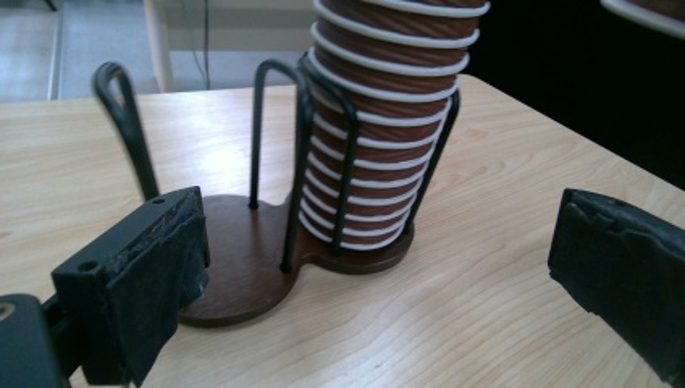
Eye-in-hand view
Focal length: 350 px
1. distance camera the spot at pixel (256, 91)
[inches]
8.6 in
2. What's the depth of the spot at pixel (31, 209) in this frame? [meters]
0.247 m
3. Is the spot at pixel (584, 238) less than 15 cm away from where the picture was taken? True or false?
True
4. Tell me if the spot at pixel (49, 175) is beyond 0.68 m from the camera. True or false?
False
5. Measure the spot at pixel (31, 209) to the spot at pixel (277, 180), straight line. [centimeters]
17.9 cm
